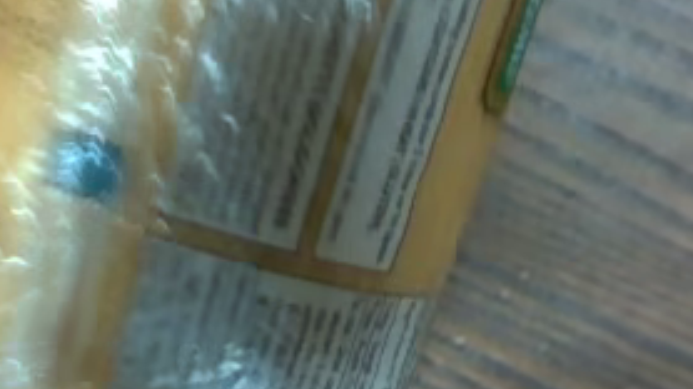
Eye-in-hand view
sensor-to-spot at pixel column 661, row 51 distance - 13 cm
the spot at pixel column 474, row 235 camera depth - 13 cm
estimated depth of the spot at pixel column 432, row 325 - 14 cm
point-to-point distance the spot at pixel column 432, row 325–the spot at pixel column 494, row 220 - 2 cm
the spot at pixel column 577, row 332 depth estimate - 14 cm
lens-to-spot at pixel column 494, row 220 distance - 13 cm
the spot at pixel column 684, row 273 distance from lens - 13 cm
